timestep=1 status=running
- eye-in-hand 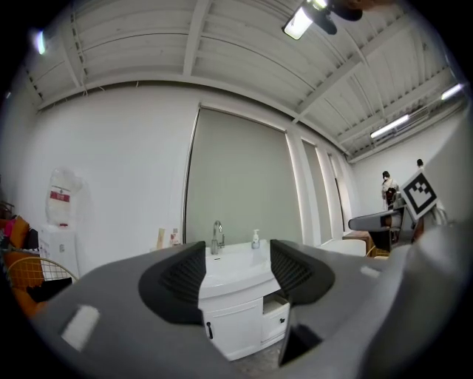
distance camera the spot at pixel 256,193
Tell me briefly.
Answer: Estimated at 126.7 cm.
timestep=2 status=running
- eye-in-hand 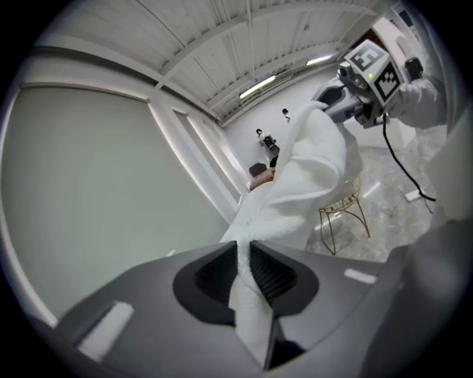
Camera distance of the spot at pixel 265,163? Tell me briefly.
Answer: About 392.7 cm.
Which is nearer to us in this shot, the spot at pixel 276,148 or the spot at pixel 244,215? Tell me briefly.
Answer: The closer one is the spot at pixel 244,215.
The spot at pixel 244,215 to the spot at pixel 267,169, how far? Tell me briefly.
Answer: Straight line: 165.4 cm.
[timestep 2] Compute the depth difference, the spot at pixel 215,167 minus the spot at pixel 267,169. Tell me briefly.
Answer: I'd say -55.8 cm.
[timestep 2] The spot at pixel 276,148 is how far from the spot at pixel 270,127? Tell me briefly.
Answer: Just about 104.5 cm.
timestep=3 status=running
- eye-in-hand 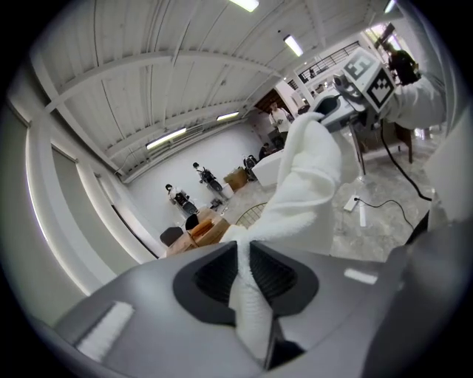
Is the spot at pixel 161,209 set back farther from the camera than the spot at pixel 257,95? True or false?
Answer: False.
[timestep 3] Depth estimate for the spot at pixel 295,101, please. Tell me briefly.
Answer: About 414.6 cm.
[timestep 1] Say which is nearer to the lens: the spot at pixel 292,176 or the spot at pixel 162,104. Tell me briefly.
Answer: Looks like the spot at pixel 162,104.
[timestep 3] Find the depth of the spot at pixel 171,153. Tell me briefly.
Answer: Estimated at 329.6 cm.
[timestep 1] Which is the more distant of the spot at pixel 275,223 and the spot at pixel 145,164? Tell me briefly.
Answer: The spot at pixel 275,223.
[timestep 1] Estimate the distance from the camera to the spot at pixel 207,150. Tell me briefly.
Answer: I'd estimate 117.1 cm.
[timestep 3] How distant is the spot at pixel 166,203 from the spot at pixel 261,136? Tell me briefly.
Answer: My estimate is 572.4 cm.
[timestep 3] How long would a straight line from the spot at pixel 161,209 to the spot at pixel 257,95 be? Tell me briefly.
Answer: approx 546.2 cm
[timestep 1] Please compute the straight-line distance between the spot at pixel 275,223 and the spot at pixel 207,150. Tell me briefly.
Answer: 116.1 cm
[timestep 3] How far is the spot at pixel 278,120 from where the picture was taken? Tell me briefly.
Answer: It's about 247.1 cm away.
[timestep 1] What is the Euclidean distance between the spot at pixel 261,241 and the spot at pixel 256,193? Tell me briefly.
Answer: They're about 53.0 cm apart.
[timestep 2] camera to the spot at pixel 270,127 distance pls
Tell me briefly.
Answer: It's about 364.7 cm away.
